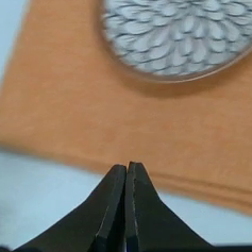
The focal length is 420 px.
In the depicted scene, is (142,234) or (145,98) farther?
(145,98)

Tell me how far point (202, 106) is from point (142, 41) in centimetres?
10.1

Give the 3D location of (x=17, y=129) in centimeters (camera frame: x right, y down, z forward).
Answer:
(-11.8, 0.3, 46.5)

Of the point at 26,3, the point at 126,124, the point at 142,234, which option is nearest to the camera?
the point at 142,234

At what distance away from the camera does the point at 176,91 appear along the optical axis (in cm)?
41.2

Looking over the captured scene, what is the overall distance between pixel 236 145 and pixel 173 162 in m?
0.06

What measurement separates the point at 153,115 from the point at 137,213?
12.56 inches

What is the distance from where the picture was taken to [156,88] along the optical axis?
424 millimetres

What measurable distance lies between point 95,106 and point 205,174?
147mm

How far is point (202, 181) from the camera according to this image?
0.36 metres

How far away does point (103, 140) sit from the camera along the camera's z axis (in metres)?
0.42

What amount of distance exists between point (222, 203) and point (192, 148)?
5.5 cm

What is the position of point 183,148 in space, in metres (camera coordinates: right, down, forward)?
(0.053, 0.020, 0.383)

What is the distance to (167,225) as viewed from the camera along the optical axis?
0.09 meters

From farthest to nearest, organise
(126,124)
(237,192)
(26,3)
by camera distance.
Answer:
(26,3), (126,124), (237,192)

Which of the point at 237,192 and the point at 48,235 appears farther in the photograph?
the point at 237,192

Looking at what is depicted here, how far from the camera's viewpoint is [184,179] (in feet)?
1.22

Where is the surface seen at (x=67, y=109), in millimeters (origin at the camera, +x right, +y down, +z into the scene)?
(-63, -19, 459)

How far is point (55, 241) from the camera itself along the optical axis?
0.267 feet

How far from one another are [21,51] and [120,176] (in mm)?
407

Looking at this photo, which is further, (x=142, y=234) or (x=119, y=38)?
(x=119, y=38)

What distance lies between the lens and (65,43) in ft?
1.62

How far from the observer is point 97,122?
43.8 centimetres
